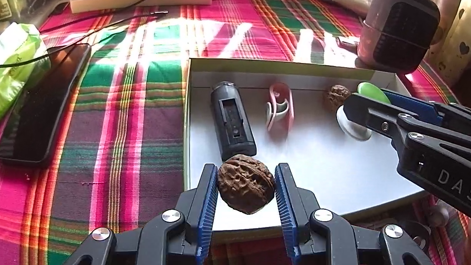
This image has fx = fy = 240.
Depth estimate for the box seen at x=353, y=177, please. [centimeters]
The range from the camera to the box seen at x=353, y=177 is 18.3 cm.

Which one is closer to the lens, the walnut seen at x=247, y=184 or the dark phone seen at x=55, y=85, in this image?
The nearer to the camera, of the walnut seen at x=247, y=184 and the dark phone seen at x=55, y=85, is the walnut.

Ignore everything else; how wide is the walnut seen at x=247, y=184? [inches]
The real width of the walnut seen at x=247, y=184 is roughly 1.0 in.

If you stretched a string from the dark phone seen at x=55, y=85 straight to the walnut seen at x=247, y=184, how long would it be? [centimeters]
The actual distance between the dark phone seen at x=55, y=85 and the walnut seen at x=247, y=184 is close to 22.0 cm.

